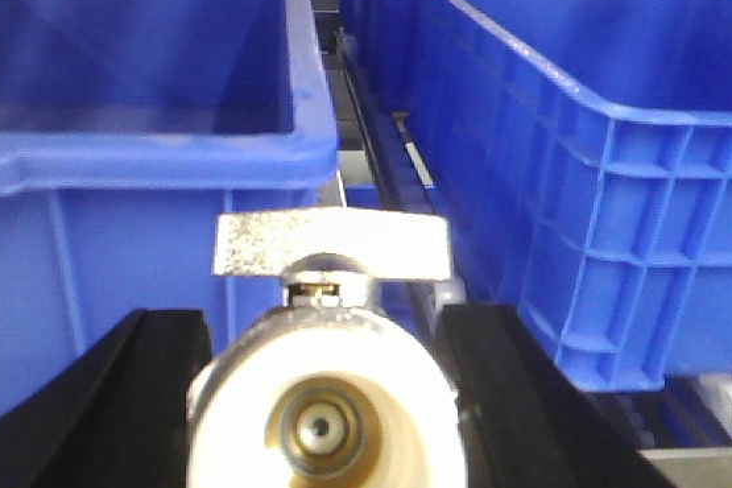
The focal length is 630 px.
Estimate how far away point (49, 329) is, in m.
0.276
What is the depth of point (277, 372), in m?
0.091
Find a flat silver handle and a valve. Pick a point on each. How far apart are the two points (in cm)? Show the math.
Flat silver handle: at (329, 243), depth: about 10.0 cm
Valve: at (323, 430), depth: about 8.9 cm
Offset in the image plane: about 2.5 cm
Depth offset = 10.0 - 8.9 = 1.1 cm
Total distance = sqrt(offset in the image plane^2 + depth offset^2) = sqrt(2.5^2 + 1.1^2) = 2.7 cm
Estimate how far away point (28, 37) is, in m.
0.652
